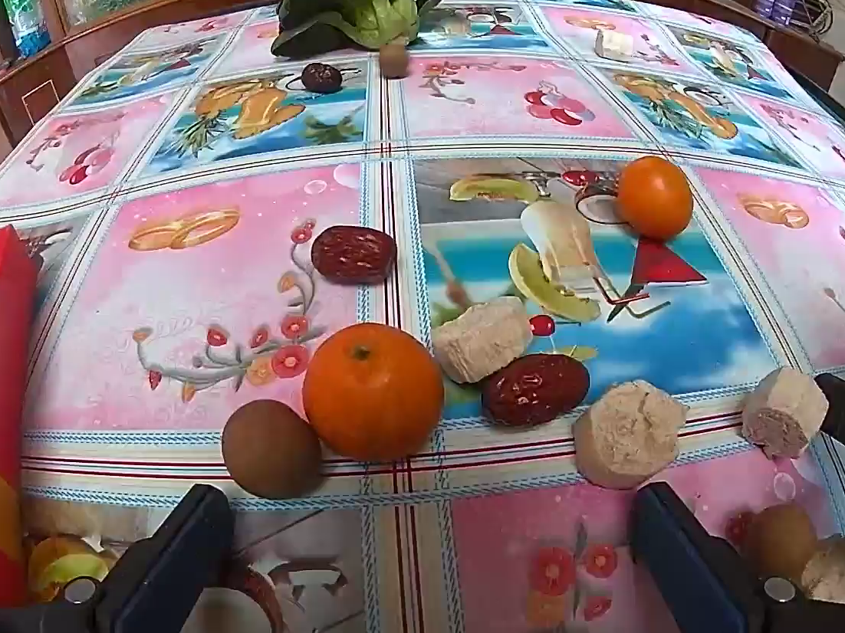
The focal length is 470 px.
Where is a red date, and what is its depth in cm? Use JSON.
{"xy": [534, 388], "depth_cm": 11.7}
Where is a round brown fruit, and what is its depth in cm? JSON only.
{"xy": [272, 449], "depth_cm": 10.0}
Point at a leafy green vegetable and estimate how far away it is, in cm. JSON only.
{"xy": [353, 2], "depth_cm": 26.3}
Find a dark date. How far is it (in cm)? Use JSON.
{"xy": [322, 77], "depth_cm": 24.5}
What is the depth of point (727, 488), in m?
0.112
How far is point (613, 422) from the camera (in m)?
0.110
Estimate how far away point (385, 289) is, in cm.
15.6
